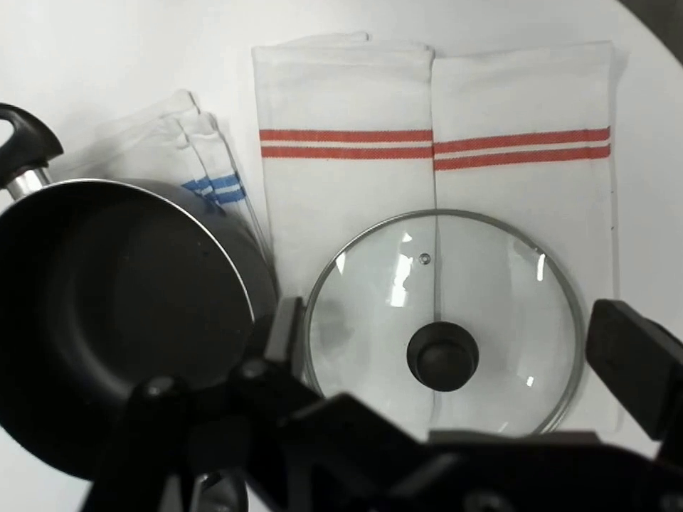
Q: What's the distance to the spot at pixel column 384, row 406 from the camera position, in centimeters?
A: 48.8
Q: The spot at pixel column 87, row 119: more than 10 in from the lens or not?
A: yes
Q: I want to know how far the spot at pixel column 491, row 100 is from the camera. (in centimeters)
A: 43.4
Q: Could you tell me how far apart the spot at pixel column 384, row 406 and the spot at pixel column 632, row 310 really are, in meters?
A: 0.365
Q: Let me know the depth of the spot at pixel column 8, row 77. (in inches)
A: 19.6
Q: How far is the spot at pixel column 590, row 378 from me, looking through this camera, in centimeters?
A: 45.6
